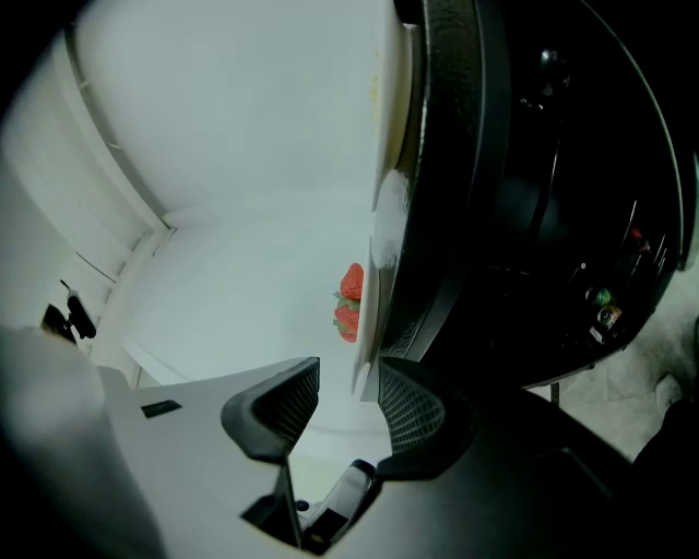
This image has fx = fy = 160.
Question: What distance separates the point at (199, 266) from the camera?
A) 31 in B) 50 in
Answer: A

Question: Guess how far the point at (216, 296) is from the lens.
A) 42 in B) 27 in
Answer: B

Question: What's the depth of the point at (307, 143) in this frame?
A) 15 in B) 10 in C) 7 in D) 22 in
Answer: D

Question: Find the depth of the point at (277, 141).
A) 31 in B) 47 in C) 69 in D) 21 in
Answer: D

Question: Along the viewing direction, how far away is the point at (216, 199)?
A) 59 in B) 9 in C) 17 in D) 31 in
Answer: D

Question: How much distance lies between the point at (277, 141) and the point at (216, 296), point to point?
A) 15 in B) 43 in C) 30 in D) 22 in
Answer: C

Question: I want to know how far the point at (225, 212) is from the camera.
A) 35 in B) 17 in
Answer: A

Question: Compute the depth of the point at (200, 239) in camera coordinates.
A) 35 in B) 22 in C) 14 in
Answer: A

